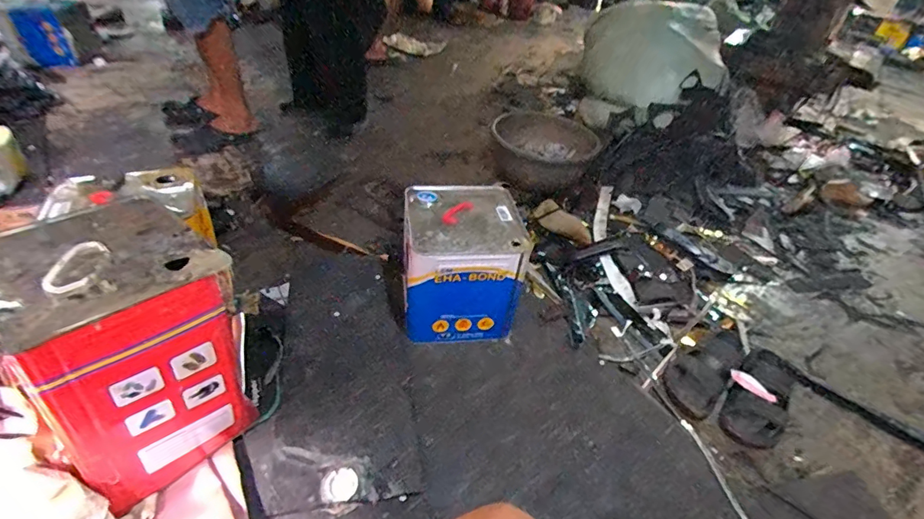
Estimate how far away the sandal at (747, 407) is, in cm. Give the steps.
Edge pixels: (778, 356), (741, 444)
Real size ≈ 20.5 cm
Size in the image = sqrt((778 - 741)^2 + (444 - 356)^2) = 95 px
Focal length ≈ 450 px
Depth = focal length * real size / size in the image = 450 * 20.5 / 95 = 97.1 cm
